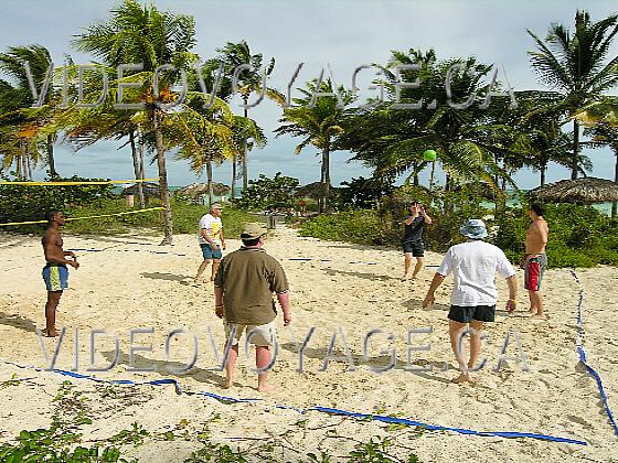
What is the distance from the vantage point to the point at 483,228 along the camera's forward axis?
4.68 metres

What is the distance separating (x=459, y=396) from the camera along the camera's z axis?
442 centimetres

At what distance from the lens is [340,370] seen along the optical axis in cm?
508

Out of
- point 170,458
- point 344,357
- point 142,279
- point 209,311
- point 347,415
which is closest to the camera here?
point 170,458

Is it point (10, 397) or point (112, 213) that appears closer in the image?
point (10, 397)

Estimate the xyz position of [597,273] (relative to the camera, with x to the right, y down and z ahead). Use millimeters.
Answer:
(5053, 745, 9852)

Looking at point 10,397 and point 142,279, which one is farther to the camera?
point 142,279

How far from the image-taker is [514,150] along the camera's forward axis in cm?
2047

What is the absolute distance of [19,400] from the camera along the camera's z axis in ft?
12.8

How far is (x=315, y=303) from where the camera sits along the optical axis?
7529mm

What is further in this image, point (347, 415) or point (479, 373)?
point (479, 373)

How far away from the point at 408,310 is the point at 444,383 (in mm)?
2458

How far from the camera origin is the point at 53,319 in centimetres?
586

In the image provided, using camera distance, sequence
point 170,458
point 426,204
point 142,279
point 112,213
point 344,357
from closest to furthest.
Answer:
point 170,458
point 344,357
point 142,279
point 426,204
point 112,213

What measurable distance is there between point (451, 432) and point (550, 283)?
6121 millimetres

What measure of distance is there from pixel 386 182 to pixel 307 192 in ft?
14.0

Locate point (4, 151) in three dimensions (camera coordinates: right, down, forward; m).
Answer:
(-11.58, -3.05, 20.74)

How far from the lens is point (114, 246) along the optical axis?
39.9 feet

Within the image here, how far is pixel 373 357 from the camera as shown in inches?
215

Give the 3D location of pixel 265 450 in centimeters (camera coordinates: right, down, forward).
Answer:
(-26, 128, 323)

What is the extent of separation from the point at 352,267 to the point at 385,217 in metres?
3.35

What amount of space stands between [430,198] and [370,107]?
811 cm

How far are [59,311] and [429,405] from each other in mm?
4905
